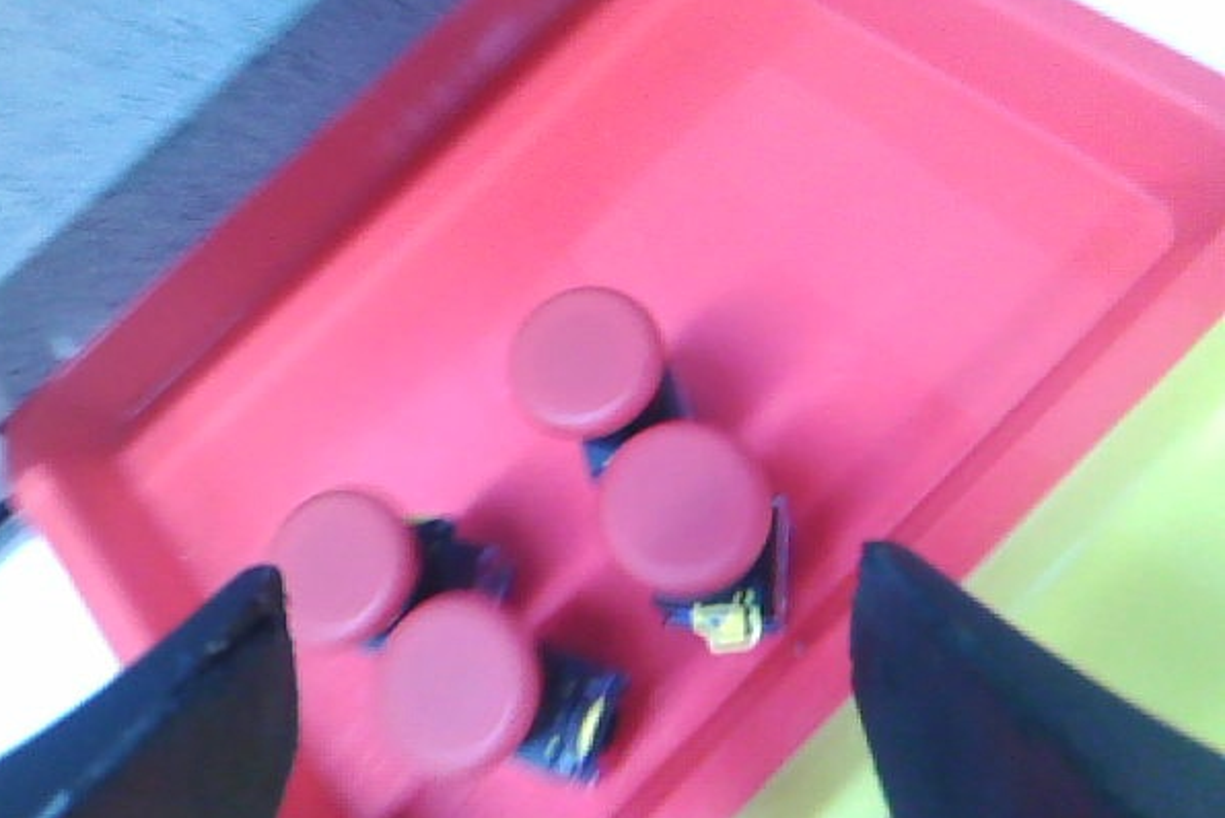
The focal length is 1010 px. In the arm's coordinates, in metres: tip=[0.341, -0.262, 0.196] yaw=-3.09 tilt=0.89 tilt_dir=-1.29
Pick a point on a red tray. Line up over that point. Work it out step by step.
Red tray: pixel (906, 196)
Where the gripper would land: (757, 771)
Gap right in the picture ~ 0.060 m
Gap up in the picture ~ 0.163 m
Picture right, in the arm's axes = (cos(yaw), sin(yaw)) = (cos(-3.09), sin(-3.09)) = (-0.999, -0.052)
Picture up, in the arm's axes = (-sin(yaw), cos(yaw)) = (0.052, -0.999)
Move = gap right * picture right + gap up * picture up = 0.060 * (-0.999, -0.052) + 0.163 * (0.052, -0.999) = (-0.051, -0.166) m
New position = tip + move = (0.341, -0.262) + (-0.051, -0.166) = (0.290, -0.428) m
Length of the move = sqrt((-0.051)**2 + (-0.166)**2) = 0.174 m
Already lined up (within 0.02 m)? 0.174 >= 0.02, so no
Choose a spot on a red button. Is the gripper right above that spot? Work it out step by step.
Red button: pixel (682, 495)
Where the gripper would land: (757, 771)
Gap right in the picture ~ -0.003 m
Gap up in the picture ~ 0.049 m
Picture right, in the arm's axes = (cos(yaw), sin(yaw)) = (cos(-3.09), sin(-3.09)) = (-0.999, -0.052)
Picture up, in the arm's axes = (-sin(yaw), cos(yaw)) = (0.052, -0.999)
Move = gap right * picture right + gap up * picture up = -0.003 * (-0.999, -0.052) + 0.049 * (0.052, -0.999) = (0.006, -0.049) m
New position = tip + move = (0.341, -0.262) + (0.006, -0.049) = (0.347, -0.311) m
Length of the move = sqrt(0.006**2 + (-0.049)**2) = 0.049 m
Lined up (within 0.02 m)? 0.049 >= 0.02, so no
